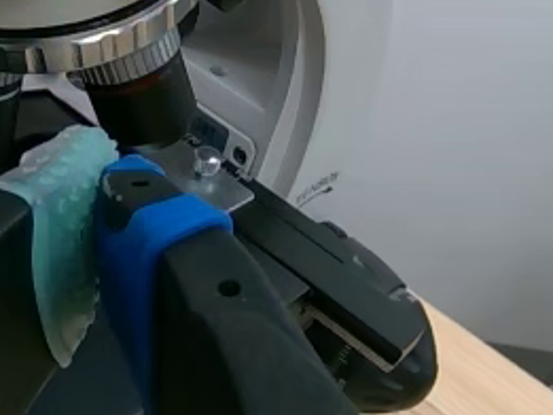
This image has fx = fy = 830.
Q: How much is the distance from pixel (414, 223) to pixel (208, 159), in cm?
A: 126.5 cm.
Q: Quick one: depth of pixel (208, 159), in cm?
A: 23.2 cm.
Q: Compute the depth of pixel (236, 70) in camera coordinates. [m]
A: 0.256 m.
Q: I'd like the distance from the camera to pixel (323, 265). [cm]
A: 21.9 cm.
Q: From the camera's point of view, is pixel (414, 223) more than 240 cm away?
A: No.
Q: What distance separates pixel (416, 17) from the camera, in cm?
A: 127.5 cm.
